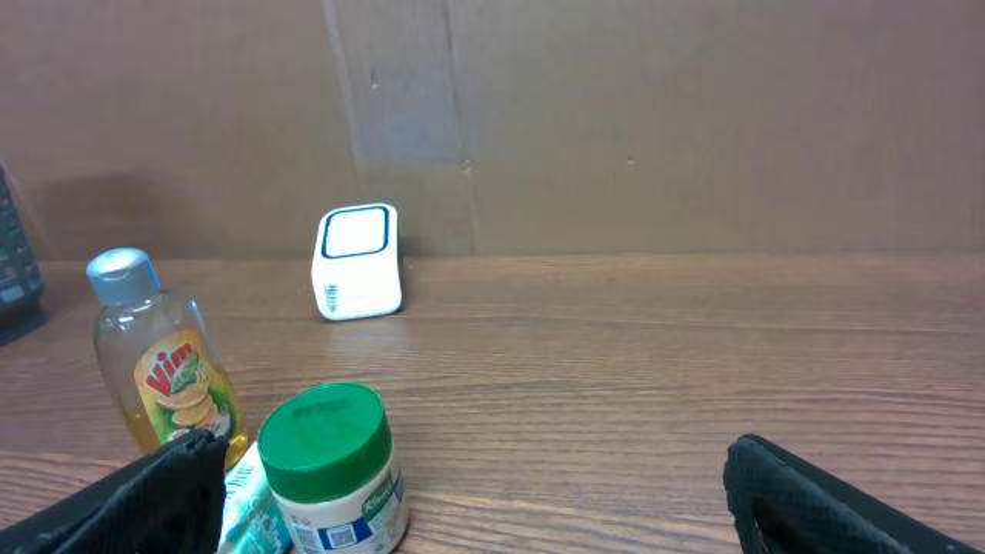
Is the green-lidded white plastic jar located at (327, 439) closer to the left or right edge of the photo? Left
One statement says the bottle located at (165, 377) is right of the image centre; another says it is left. Which should be accepted, the first or the second? The second
A point one quarter of the way from the green-lidded white plastic jar located at (327, 439) toward the bottle located at (165, 377) lies on which side of the green-lidded white plastic jar located at (327, 439), left or right? Left
